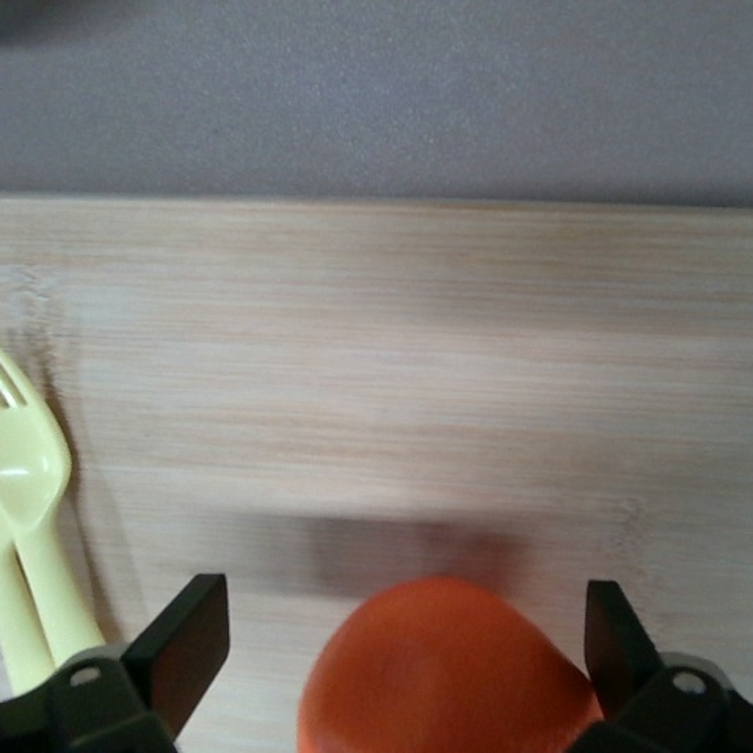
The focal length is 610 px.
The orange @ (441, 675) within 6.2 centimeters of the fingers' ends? yes
